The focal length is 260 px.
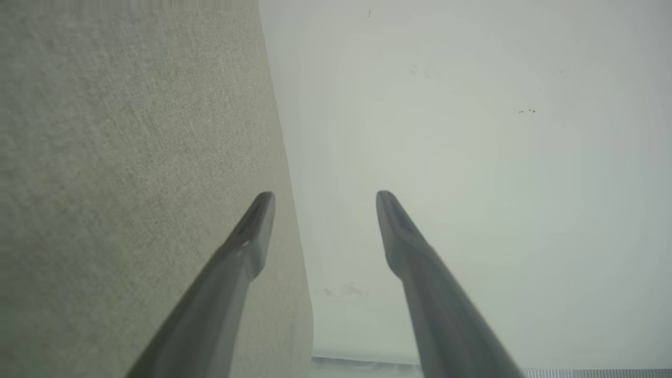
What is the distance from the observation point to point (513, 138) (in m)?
0.572

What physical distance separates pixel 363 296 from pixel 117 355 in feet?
2.770

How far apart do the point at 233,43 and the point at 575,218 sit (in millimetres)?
875

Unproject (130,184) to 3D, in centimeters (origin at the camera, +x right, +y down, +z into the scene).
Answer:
(-10.7, 0.2, 13.3)

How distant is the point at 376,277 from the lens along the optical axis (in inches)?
32.65

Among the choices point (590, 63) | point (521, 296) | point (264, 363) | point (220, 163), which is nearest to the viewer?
point (220, 163)

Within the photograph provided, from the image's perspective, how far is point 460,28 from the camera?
47.8 centimetres

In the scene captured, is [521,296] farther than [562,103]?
Yes

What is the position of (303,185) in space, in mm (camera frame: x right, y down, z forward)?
(-83, 11, 681)

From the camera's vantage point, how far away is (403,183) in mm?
652

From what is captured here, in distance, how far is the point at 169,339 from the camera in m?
0.054

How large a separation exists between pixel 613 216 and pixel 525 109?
0.409 m

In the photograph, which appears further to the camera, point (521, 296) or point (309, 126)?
point (521, 296)

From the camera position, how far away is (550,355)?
2.874 feet

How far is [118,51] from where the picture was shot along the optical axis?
0.411ft

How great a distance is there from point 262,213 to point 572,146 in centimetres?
74.9

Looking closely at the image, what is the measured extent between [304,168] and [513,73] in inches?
19.68

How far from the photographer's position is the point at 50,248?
0.099 meters

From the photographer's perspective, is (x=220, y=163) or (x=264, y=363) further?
(x=264, y=363)

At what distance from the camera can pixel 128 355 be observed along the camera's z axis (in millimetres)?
131

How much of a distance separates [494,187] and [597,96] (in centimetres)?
27.8

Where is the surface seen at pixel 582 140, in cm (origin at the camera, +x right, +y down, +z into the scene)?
(56.4, -9.1, 55.9)

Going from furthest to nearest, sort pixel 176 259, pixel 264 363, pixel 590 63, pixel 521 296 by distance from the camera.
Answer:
1. pixel 521 296
2. pixel 590 63
3. pixel 264 363
4. pixel 176 259
